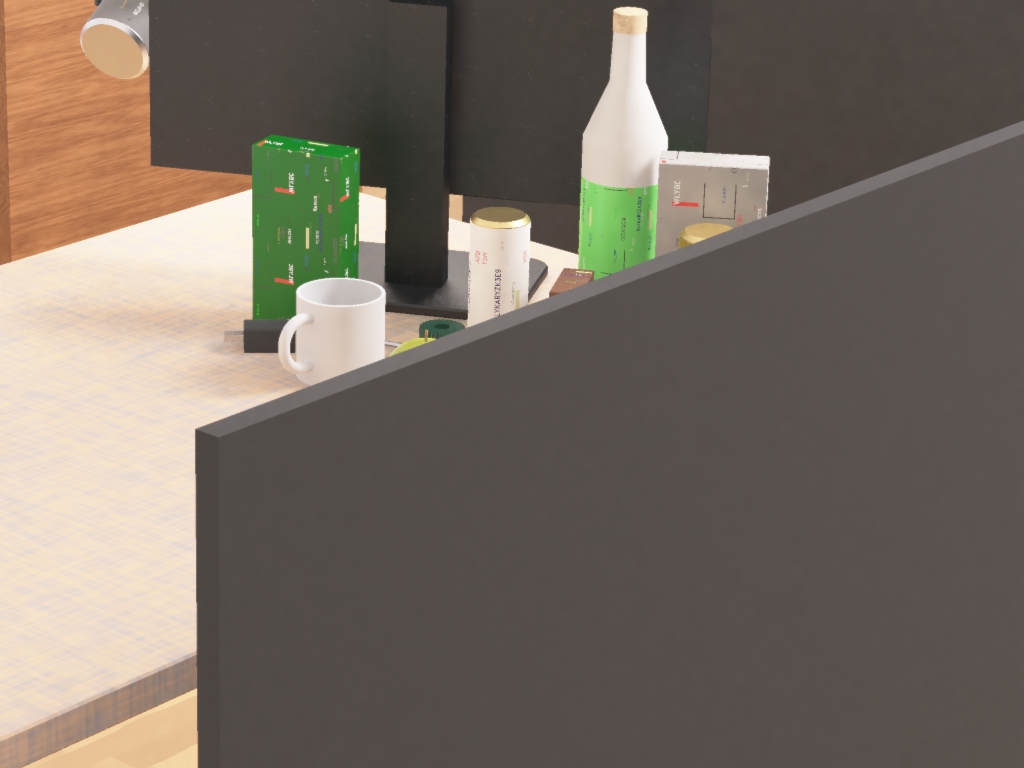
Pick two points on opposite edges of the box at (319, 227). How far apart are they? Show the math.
Physical span ≈ 9.7 cm
Edges: (252, 227), (358, 227)
Apparent span = 358 − 252 = 106 px
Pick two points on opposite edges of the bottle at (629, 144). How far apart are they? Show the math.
Physical span ≈ 7.4 cm
Edges: (583, 141), (666, 147)
Apparent span = √((666 − 583)² + (147 − 141)²) = 83 px
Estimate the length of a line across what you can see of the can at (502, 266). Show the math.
Physical span ≈ 5.2 cm
Edges: (469, 266), (528, 267)
Apparent span = √((528 − 469)² + (267 − 266)²) = 59 px
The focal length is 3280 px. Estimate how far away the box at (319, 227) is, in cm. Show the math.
Depth = focal length × physical span ÷ apparent span = 3280 × 9.7 ÷ 106 = 300.2 cm
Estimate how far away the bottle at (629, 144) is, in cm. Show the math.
Depth = focal length × physical span ÷ apparent span = 3280 × 7.4 ÷ 83 = 292.4 cm
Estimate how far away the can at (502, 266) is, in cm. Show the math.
Depth = focal length × physical span ÷ apparent span = 3280 × 5.2 ÷ 59 = 289.1 cm
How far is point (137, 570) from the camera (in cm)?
246.9
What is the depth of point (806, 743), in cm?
260.5
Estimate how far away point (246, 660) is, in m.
2.04
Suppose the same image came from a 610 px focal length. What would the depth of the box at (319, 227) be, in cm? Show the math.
Depth = focal length × physical span ÷ apparent span = 610 × 9.7 ÷ 106 = 55.8 cm
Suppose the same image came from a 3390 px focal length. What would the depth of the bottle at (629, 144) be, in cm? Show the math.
Depth = focal length × physical span ÷ apparent span = 3390 × 7.4 ÷ 83 = 302.2 cm
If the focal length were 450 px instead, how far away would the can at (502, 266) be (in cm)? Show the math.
Depth = focal length × physical span ÷ apparent span = 450 × 5.2 ÷ 59 = 39.7 cm
